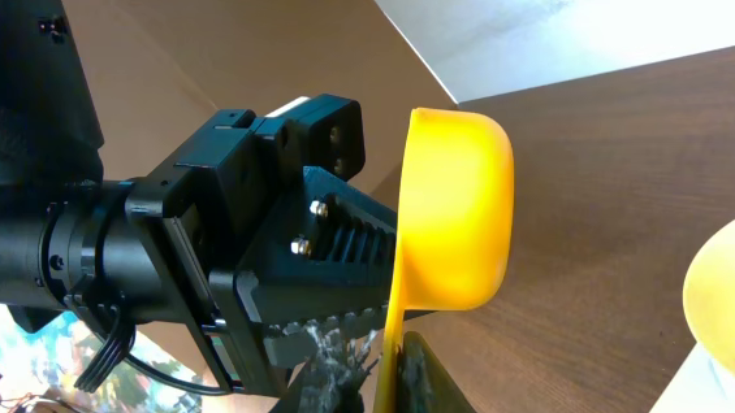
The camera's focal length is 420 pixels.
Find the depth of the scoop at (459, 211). ~0.103 m
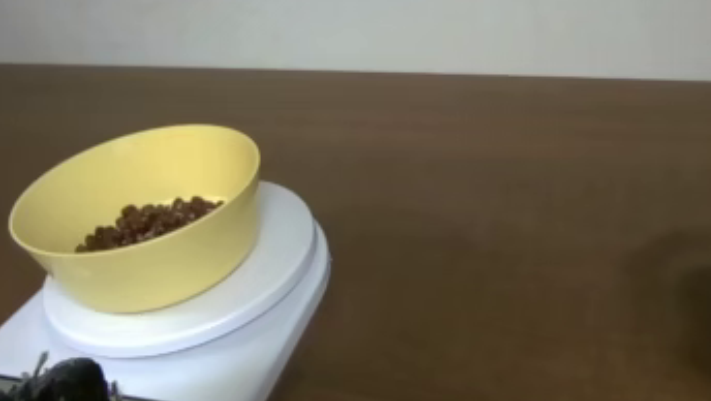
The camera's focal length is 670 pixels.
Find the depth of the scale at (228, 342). ~0.332 m
